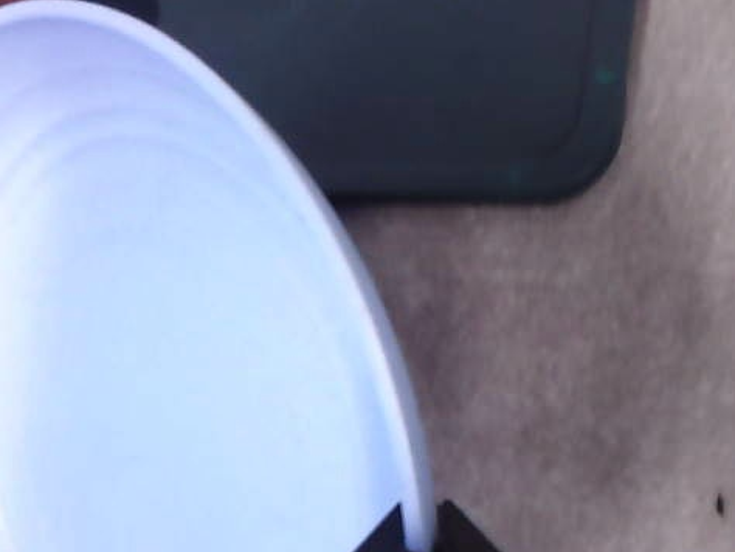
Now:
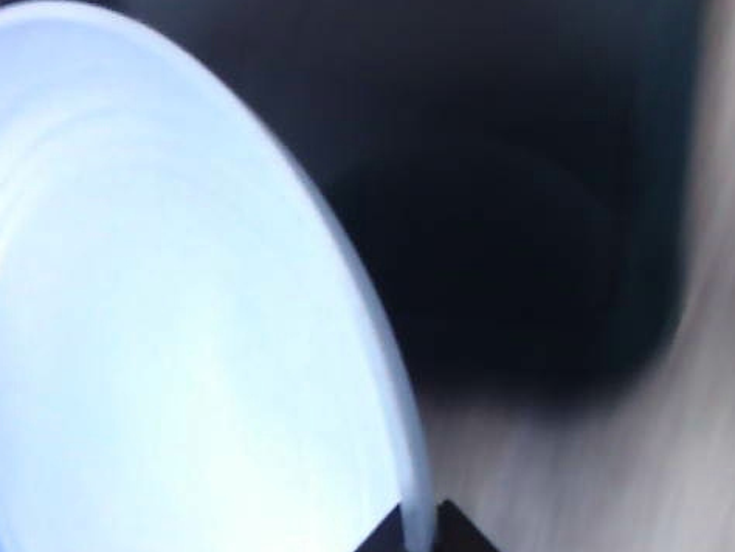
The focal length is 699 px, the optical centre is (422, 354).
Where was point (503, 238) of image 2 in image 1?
[500, 86]
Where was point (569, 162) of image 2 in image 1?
[554, 35]
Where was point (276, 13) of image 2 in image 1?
out of view
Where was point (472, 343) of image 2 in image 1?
[468, 160]
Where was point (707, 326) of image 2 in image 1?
[640, 142]
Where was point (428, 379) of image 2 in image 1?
[428, 191]
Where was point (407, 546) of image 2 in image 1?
on the gripper
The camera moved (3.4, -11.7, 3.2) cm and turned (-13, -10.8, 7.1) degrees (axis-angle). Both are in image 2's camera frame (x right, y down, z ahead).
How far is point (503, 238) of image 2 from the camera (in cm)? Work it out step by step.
Match in image 1: (500, 86)
Lens distortion: small
Corrected for the turn = (500, 86) rotated by (13, 10.8, -7.1) degrees = (607, -151)
Parallax in y = -151 - 238 = -389 px
Pixels from centre = -151 - 354 = -505 px
Depth = (focal length × move down - pixels from centre × move ahead) / parallax = (699 × (-11.7) - (-505) × 3.2) / (-389) = (-8178.3 - (-1616)) / (-389) = -6562.3 / (-389) = 16.9 cm
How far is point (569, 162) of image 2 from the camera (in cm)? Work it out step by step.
Match in image 1: (554, 35)
Lens distortion: small
Corrected for the turn = (554, 35) rotated by (13, 10.8, -7.1) degrees = (669, -236)
Parallax in y = -236 - 162 = -398 px
Pixels from centre = -236 - 354 = -590 px
Depth = (focal length × move down - pixels from centre × move ahead) / parallax = (699 × (-11.7) - (-590) × 3.2) / (-398) = (-8178.3 - (-1888)) / (-398) = -6290.3 / (-398) = 15.8 cm
